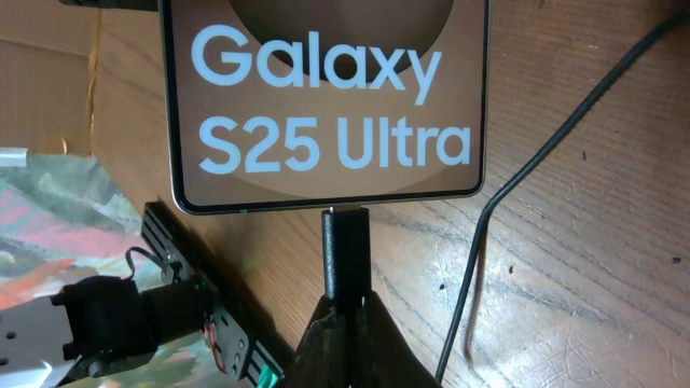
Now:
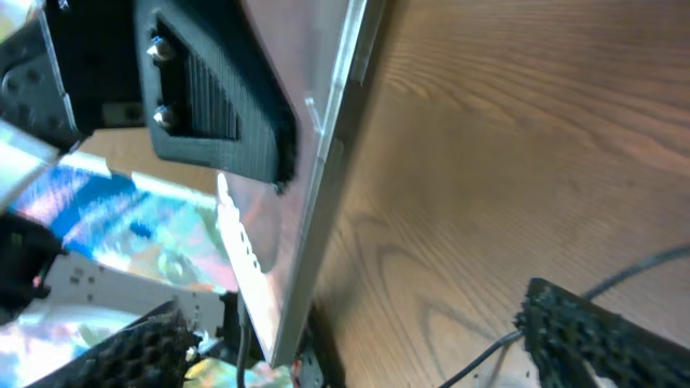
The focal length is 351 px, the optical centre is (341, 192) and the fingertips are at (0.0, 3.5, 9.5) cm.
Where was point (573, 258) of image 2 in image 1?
[546, 104]
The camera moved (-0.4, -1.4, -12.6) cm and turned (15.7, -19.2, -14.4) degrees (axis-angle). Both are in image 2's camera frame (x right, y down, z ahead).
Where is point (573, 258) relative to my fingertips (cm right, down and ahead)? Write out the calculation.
Match in image 1: (546, 104)
Lens distortion: small
Without the rotation = (546, 104) rotated by (-15.7, 19.2, 14.4) degrees = (755, 278)
Disparity in x = 755 - 573 = 182 px
Pixels from centre = 755 - 341 = 414 px
Depth = (focal length * move right - pixels from centre * move ahead) / disparity = (351 * (-0.4) - 414 * (-12.6)) / 182 = (-140.4 - (-5216.4)) / 182 = 5076 / 182 = 27.9 cm
Right of the camera: about 18.6 cm
Down from the camera: about 5.3 cm
Offset = (right, down, depth) - fingertips = (18.6, 5.3, 27.9) - (0.0, 3.5, 9.5) = (18.6, 1.8, 18.4) cm
Would the fingertips close on that exact spot? no
